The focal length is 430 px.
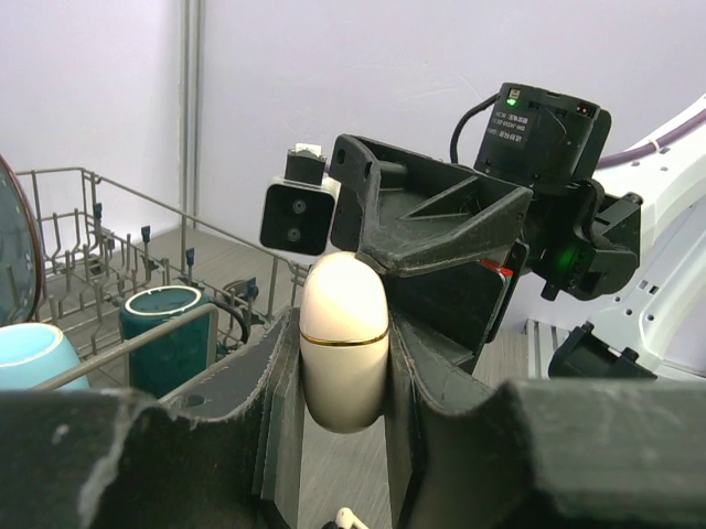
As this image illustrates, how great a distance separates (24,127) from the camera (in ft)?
1.918

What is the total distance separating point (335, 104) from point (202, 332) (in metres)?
0.485

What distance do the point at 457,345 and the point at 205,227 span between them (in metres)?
0.805

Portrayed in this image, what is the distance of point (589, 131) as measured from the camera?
0.242 metres

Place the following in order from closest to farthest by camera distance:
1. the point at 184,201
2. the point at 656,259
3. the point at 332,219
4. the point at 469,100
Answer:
the point at 332,219
the point at 656,259
the point at 469,100
the point at 184,201

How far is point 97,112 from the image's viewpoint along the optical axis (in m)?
0.675

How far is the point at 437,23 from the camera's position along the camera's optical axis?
642mm

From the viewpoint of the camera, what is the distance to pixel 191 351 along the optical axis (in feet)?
1.330

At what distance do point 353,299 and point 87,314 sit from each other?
56.6cm

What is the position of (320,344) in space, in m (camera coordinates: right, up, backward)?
(-0.008, -0.019, -0.105)

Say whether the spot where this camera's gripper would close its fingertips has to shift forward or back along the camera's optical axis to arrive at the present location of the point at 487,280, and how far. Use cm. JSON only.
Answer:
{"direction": "forward", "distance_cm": 3.3}

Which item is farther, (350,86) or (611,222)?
(350,86)

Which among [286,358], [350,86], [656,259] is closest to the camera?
[286,358]

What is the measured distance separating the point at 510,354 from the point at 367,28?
557 millimetres

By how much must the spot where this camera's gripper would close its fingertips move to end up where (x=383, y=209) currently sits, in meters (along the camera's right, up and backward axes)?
(0.014, 0.039, -0.006)

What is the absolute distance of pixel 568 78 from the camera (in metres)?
0.606

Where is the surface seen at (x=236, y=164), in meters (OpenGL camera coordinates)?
(-0.230, 0.200, -0.847)

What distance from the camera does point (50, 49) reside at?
0.585m

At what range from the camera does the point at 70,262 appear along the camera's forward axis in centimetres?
61.8

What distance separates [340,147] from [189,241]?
0.691 m

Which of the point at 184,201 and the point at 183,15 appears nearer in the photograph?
the point at 183,15

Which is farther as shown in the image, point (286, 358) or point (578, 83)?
point (578, 83)

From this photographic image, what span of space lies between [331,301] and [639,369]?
1.312 ft

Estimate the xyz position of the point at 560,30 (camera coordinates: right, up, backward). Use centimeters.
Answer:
(28.5, 32.7, -59.0)

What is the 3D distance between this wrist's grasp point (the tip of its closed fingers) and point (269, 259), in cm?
68.7

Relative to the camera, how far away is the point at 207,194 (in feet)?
2.936

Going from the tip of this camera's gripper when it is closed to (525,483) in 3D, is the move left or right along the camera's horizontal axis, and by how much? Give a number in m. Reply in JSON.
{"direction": "right", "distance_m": 0.017}
